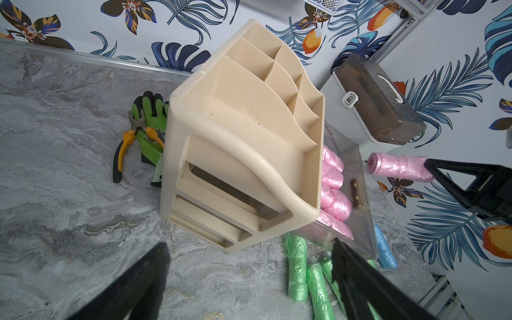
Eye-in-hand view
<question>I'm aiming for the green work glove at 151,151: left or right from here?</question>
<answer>left</answer>
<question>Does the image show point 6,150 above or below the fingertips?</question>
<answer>above</answer>
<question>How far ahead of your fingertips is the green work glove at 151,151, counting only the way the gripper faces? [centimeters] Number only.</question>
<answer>26.9</answer>
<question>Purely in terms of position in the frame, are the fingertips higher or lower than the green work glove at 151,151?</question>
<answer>lower</answer>
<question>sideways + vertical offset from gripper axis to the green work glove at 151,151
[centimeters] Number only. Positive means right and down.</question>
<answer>(-20.9, 8.0)</answer>
